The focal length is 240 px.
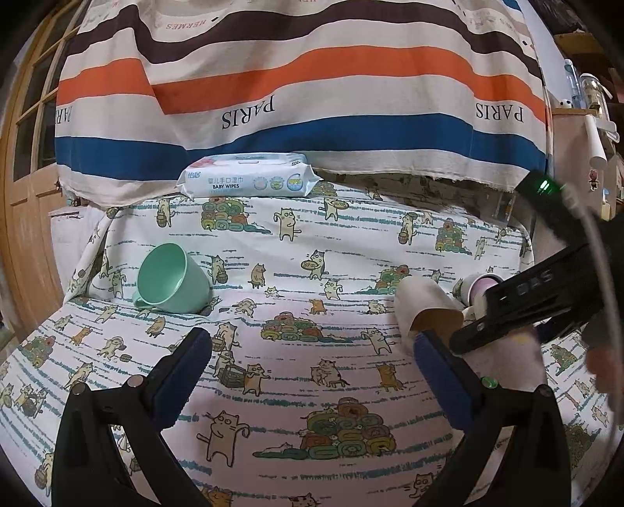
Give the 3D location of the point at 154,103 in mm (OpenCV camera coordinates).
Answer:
(-253, -253, 262)

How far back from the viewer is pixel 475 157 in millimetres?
376

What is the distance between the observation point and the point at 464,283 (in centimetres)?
41.4

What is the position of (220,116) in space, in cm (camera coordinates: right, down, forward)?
(-16.4, -26.1, 35.5)

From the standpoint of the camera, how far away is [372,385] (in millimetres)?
212

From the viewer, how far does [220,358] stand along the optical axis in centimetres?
22.2

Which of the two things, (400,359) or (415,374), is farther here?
(400,359)

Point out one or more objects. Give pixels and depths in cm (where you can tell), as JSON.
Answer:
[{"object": "striped hanging cloth", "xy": [312, 78], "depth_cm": 32.9}, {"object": "green mug", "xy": [172, 279], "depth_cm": 31.4}, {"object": "wooden door", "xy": [27, 195]}]

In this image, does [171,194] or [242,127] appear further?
[242,127]

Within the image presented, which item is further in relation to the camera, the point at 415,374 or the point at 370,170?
the point at 370,170

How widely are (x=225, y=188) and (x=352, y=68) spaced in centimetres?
29.9

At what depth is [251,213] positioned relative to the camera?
34.7 cm

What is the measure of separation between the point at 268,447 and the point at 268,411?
37 millimetres

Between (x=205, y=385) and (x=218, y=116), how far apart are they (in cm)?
41.8

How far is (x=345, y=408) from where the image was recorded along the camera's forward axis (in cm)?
18.4

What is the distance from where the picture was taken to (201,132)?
36.0 centimetres

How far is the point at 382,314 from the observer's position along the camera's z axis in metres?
0.35

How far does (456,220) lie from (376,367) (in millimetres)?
319
